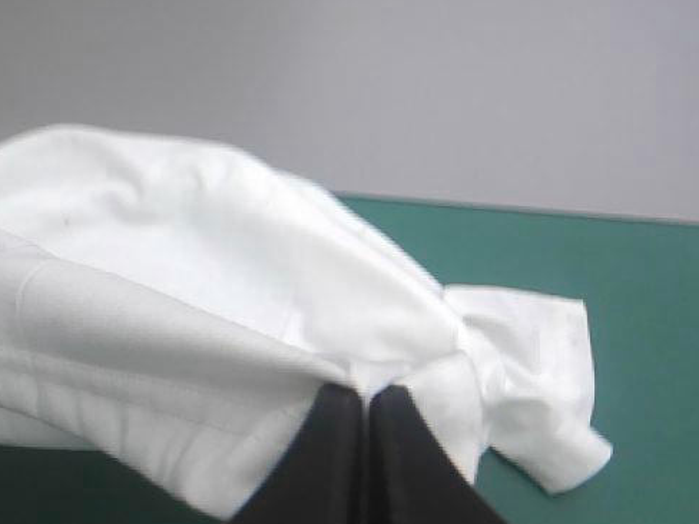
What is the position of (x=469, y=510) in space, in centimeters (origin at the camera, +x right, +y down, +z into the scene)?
(1.4, 2.8, 8.1)

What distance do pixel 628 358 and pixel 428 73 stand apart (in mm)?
304

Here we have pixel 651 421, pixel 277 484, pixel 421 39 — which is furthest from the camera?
pixel 421 39

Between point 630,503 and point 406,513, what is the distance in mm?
393

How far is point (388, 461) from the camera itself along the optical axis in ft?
0.304

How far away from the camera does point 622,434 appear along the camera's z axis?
0.444 meters

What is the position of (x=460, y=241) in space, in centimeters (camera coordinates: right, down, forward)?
(8.2, -1.5, 52.4)

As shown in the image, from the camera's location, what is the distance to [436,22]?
0.668m

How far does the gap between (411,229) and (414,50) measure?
0.679 feet

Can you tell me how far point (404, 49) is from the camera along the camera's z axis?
0.647 metres

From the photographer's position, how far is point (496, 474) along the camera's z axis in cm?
42.7

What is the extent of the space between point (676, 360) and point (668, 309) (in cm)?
4.0

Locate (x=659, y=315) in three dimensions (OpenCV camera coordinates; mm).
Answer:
(217, 38, 497)

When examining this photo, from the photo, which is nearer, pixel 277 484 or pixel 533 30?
pixel 277 484

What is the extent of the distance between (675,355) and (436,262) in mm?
172

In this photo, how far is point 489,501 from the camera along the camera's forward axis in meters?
0.420

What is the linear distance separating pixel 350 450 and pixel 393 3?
2.121ft

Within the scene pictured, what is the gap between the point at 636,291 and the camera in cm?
50.6

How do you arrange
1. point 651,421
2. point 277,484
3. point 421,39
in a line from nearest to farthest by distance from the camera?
point 277,484
point 651,421
point 421,39

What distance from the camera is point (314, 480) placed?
87mm

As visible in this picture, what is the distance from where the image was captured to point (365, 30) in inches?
25.92

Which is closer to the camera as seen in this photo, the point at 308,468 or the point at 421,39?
the point at 308,468

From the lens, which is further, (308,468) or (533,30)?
(533,30)
